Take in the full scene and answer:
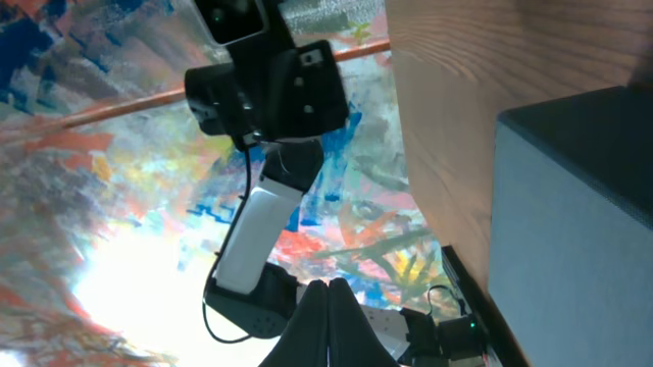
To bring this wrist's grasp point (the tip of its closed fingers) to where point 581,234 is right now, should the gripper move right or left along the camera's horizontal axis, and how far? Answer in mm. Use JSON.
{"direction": "right", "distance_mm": 126}

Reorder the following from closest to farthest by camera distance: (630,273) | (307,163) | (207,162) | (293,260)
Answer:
(630,273) < (307,163) < (207,162) < (293,260)

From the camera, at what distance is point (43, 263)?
1578mm

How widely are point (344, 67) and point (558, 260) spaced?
1112 millimetres

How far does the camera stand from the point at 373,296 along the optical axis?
1.717m

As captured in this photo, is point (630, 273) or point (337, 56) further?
point (337, 56)

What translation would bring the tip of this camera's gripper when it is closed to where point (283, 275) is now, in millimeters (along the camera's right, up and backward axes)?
(-60, -106, -402)

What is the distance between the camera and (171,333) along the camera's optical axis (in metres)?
1.792

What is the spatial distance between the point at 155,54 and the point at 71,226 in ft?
2.993

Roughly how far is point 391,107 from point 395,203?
43.2 cm

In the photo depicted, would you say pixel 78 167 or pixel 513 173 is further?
pixel 78 167

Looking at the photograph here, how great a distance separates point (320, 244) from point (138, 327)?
3.693 feet

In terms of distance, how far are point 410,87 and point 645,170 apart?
0.648m

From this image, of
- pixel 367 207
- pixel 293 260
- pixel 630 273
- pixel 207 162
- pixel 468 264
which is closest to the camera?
pixel 630 273

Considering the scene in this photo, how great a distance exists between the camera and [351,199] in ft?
4.777

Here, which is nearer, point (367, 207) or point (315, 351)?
point (315, 351)

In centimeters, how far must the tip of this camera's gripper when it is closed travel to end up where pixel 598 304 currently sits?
15.0

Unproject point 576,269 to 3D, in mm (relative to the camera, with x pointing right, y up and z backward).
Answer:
(131, -45, -169)

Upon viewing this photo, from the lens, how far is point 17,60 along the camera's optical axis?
115.4cm

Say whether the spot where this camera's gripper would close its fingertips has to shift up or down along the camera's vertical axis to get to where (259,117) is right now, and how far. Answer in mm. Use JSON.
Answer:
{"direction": "up", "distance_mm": 78}

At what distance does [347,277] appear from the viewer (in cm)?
166.3

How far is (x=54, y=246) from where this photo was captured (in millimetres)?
1529

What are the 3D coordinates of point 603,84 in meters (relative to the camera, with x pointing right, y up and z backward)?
(0.193, 0.068, -0.226)

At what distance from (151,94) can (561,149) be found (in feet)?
4.334

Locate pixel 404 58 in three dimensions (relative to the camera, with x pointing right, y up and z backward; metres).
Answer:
(0.184, 0.281, -0.752)

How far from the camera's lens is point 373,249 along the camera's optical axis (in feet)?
5.178

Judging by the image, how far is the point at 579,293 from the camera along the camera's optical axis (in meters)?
0.172
